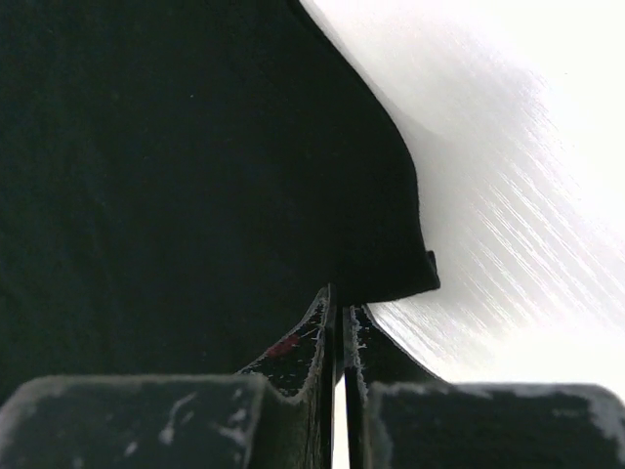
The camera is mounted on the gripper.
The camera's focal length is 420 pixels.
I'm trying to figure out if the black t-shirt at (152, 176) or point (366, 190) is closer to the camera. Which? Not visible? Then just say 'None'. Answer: Point (366, 190) is nearer the lens.
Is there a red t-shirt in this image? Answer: no
